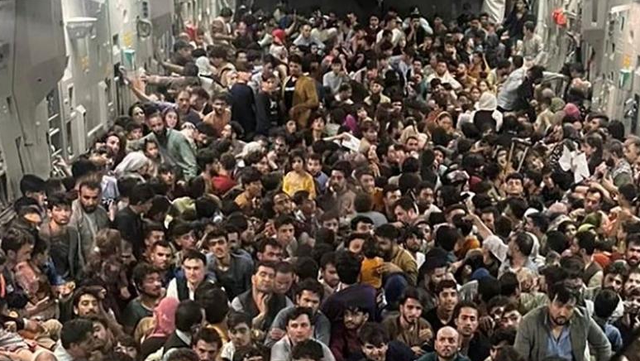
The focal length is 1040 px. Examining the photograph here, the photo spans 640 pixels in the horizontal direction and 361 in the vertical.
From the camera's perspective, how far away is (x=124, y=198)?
22.6 ft

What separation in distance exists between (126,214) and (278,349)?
2.15 metres

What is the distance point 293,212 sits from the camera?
650 cm

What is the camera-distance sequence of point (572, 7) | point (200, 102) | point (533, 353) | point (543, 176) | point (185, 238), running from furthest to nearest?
point (572, 7) → point (200, 102) → point (543, 176) → point (185, 238) → point (533, 353)

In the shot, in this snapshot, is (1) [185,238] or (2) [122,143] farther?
(2) [122,143]

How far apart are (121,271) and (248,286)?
2.31ft

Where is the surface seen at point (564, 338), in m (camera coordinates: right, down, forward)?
(1.08, 0.70, 4.63)

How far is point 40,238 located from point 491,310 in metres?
2.68

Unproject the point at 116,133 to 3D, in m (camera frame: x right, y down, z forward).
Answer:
(-1.71, -0.39, 8.64)

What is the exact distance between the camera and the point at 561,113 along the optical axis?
10.2 meters

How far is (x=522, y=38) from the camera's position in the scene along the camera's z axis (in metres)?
15.9

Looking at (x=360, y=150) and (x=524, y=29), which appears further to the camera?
(x=524, y=29)

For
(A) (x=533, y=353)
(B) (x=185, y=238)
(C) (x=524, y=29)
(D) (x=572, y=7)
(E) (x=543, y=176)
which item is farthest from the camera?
(C) (x=524, y=29)

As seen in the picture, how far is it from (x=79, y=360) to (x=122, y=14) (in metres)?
7.25

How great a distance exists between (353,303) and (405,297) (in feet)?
0.81

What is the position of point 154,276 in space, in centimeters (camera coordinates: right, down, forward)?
(-85, 49, 529)

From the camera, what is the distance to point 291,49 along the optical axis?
1452cm

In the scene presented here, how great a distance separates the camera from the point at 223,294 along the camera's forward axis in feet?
15.9

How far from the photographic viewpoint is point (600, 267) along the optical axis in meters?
5.64

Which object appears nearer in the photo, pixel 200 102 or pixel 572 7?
pixel 200 102

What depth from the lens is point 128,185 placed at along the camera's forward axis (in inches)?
273

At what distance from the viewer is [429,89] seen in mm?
12033

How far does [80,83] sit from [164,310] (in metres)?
4.87
